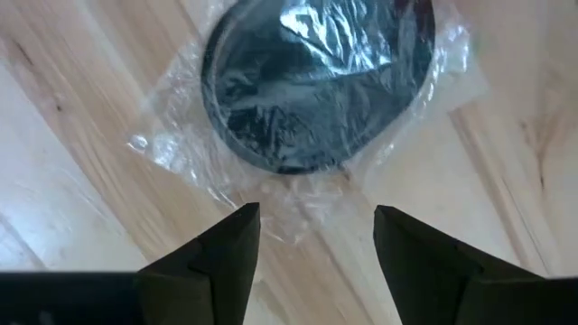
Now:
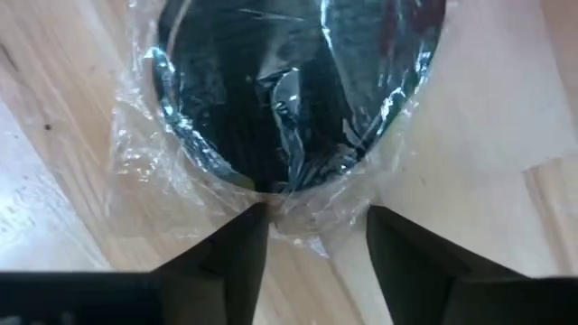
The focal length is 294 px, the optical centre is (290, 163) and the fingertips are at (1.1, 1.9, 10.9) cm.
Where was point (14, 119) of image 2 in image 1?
[34, 104]
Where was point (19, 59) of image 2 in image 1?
[34, 56]
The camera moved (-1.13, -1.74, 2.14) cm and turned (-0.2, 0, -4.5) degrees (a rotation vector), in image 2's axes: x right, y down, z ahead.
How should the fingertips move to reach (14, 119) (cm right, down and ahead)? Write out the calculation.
In image 1: (34, 104)
Lens distortion: small
With the camera's turn undone = (34, 104) rotated by (0.2, 0, 4.5) degrees = (39, 83)
Parallax in y = 83 - 119 = -36 px
Pixels from centre = 83 - 163 = -80 px
Depth = (focal length * move down - pixels from centre * move ahead) / parallax = (294 * (-1.74) - (-80) * 2.14) / (-36) = (-511.56 - (-171.2)) / (-36) = -340.36 / (-36) = 9.5 cm
Right of the camera = (x - centre x) * depth / focal length = (14 - 290) * 9.5 / 294 = -8.9 cm
Down from the camera = (y - centre y) * depth / focal length = (119 - 163) * 9.5 / 294 = -1.4 cm
From the fingertips = (right, down, depth) - fingertips = (-8.9, -1.4, 9.5) - (1.1, 1.9, 10.9) = (-10.0, -3.3, -1.4) cm
Between the fingers? no
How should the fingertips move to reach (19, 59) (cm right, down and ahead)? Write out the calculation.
In image 1: (34, 56)
Lens distortion: small
With the camera's turn undone = (34, 56) rotated by (0.2, 0, 4.5) degrees = (43, 35)
Parallax in x = 43 - 19 = 24 px
Pixels from centre = 43 - 290 = -247 px
Depth = (focal length * move right - pixels from centre * move ahead) / parallax = (294 * (-1.13) - (-247) * 2.14) / 24 = (-332.22 - (-528.58)) / 24 = 196.36 / 24 = 8.2 cm
Right of the camera ~ -7.7 cm
Down from the camera ~ -3.0 cm
From the fingertips = (right, down, depth) - fingertips = (-7.7, -3.0, 8.2) - (1.1, 1.9, 10.9) = (-8.8, -4.9, -2.7) cm
Between the fingers? no
